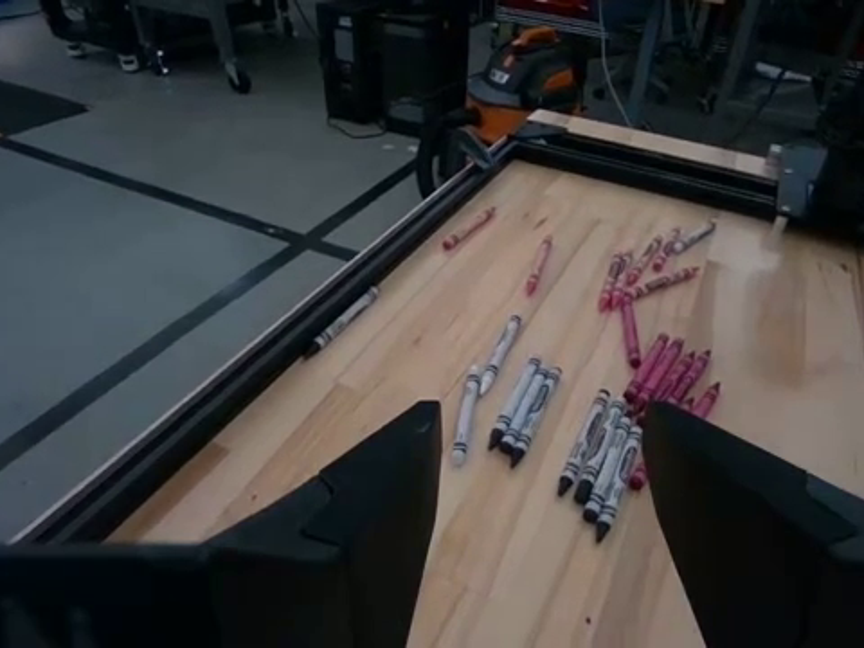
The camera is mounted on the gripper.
Going by the photo, to move the grey crayon seen at (506, 414) to where the magenta crayon seen at (663, 339) is, would you go right or left?
=> right
Moving the gripper 50 centimetres ahead, are its fingertips carried past the grey crayon seen at (506, 414)? Yes or no?
=> yes
